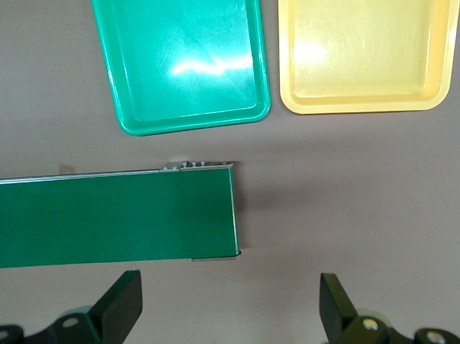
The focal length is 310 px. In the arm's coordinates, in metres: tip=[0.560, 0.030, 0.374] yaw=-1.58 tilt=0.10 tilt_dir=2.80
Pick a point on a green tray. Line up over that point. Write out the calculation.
Green tray: at (184, 53)
Going straight down, the gripper lands at: (252, 159)
Offset right in the image ~ -0.109 m
Offset up in the image ~ 0.179 m
Image right, in the arm's axes = (cos(yaw), sin(yaw)) = (cos(-1.58), sin(-1.58)) = (-0.009, -1.000)
Image up, in the arm's axes = (-sin(yaw), cos(yaw)) = (1.000, -0.009)
Move = offset right * image right + offset up * image up = -0.109 * (-0.009, -1.000) + 0.179 * (1.000, -0.009) = (0.180, 0.107) m
Goal = tip + move = (0.560, 0.030) + (0.180, 0.107) = (0.740, 0.137) m
Distance to move = sqrt(0.180**2 + 0.107**2) = 0.209 m
Lined up before moving (within 0.02 m)? 0.209 >= 0.02, so no
